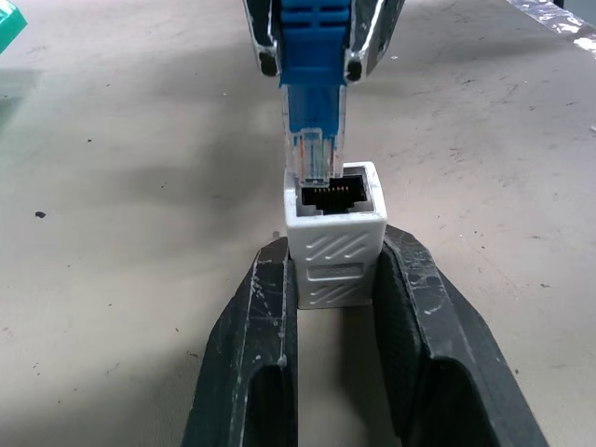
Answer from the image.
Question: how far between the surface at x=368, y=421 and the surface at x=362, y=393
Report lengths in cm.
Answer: 0.6

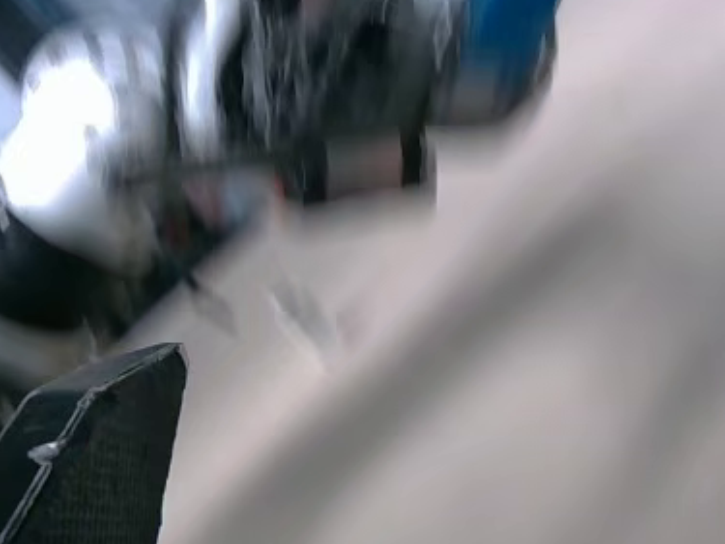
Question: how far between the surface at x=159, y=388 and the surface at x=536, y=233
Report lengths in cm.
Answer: 27.1

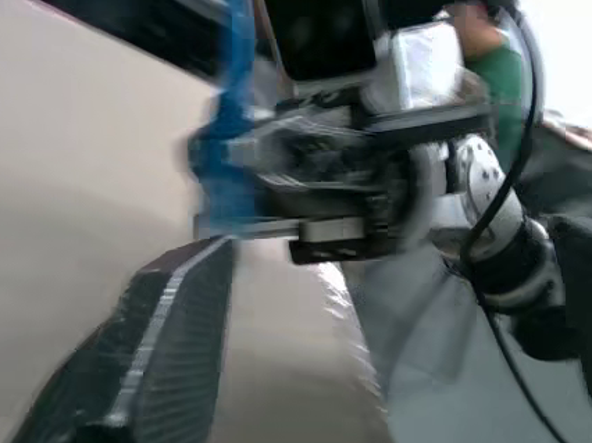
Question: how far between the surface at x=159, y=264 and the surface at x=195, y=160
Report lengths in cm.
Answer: 5.4

